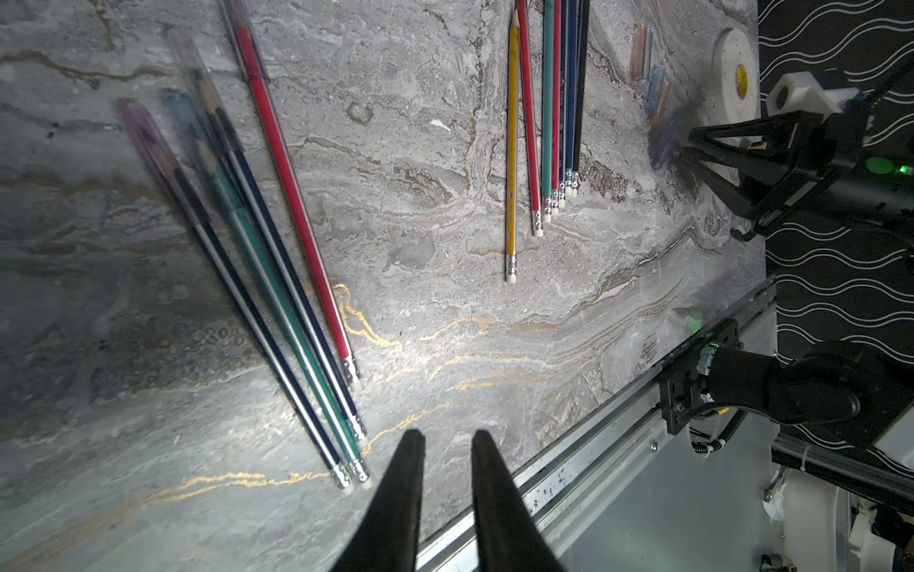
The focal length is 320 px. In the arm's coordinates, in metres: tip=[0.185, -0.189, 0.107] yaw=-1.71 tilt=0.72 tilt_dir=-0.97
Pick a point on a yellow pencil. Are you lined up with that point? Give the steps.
Yellow pencil: at (515, 25)
Going straight down, the gripper lands at: (357, 368)
Offset right in the picture ≈ 0.112 m
Offset up in the picture ≈ 0.213 m
Picture right, in the arm's axes = (cos(yaw), sin(yaw)) = (cos(-1.71), sin(-1.71)) = (-0.139, -0.990)
Picture up, in the arm's axes = (-sin(yaw), cos(yaw)) = (0.990, -0.139)
Move = offset right · picture right + offset up · picture up = 0.112 · (-0.139, -0.990) + 0.213 · (0.990, -0.139) = (0.195, -0.140) m
New position = tip + move = (0.185, -0.189) + (0.195, -0.140) = (0.380, -0.329) m
Distance to move = √(0.195² + (-0.140)²) = 0.240 m
Lined up (within 0.02 m)? 0.240 ≥ 0.02, so no
